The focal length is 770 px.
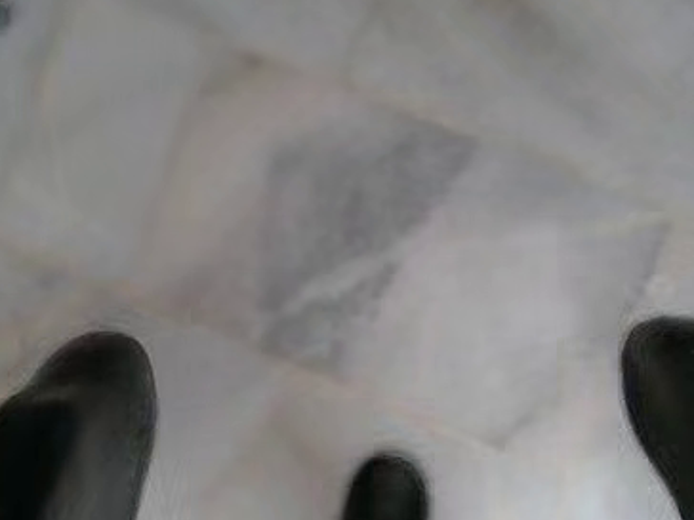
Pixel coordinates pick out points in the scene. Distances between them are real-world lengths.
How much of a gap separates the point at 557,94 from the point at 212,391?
40.4 centimetres

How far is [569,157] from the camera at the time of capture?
2.274 feet

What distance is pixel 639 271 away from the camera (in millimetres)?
671

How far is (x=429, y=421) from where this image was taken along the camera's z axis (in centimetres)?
64.9

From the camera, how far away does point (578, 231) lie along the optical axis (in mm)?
679

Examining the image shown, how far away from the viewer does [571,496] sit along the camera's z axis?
635 mm

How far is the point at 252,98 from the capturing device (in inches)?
28.09

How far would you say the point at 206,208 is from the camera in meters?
0.692

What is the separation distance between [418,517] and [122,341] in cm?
55.8

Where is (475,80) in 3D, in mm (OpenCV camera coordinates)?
(115, -160, 710)

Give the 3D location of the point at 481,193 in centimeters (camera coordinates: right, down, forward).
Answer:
(11.8, -5.7, 68.9)

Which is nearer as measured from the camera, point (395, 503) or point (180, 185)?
point (395, 503)

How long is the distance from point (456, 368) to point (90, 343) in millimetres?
578

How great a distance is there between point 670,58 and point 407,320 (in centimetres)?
33.6

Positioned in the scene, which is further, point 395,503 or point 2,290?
point 2,290

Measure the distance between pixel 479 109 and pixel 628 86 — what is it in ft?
0.437

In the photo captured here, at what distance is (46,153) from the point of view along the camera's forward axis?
0.719m

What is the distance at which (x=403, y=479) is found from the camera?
0.630 meters

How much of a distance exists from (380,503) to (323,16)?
44.1cm

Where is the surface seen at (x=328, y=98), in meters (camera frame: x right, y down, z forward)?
(-0.017, -0.146, 0.711)
